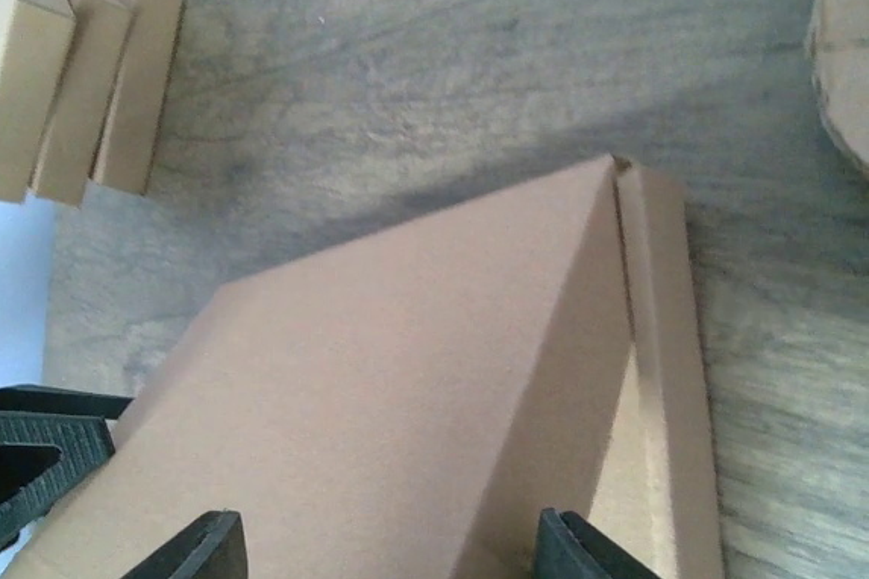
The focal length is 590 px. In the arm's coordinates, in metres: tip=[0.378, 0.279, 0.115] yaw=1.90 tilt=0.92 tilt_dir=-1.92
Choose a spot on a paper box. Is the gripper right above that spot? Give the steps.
Paper box: pixel (455, 373)
Spot straight below the gripper: (408, 540)
Offset right in the picture ≈ -0.009 m, ignoring height (the point only appears right of the landing spot because of the viewpoint)
Offset up in the picture ≈ 0.029 m
Picture right, in the arm's axes = (cos(yaw), sin(yaw)) = (cos(1.90), sin(1.90)) = (-0.323, 0.946)
Picture up, in the arm's axes = (-sin(yaw), cos(yaw)) = (-0.946, -0.323)
Move = offset right × picture right + offset up × picture up = -0.009 × (-0.323, 0.946) + 0.029 × (-0.946, -0.323) = (-0.025, -0.018) m
Target = tip + move = (0.378, 0.279) + (-0.025, -0.018) = (0.353, 0.261) m
Distance to move = √((-0.025)² + (-0.018)²) = 0.031 m
Lined up (within 0.02 m)? 0.031 ≥ 0.02, so no
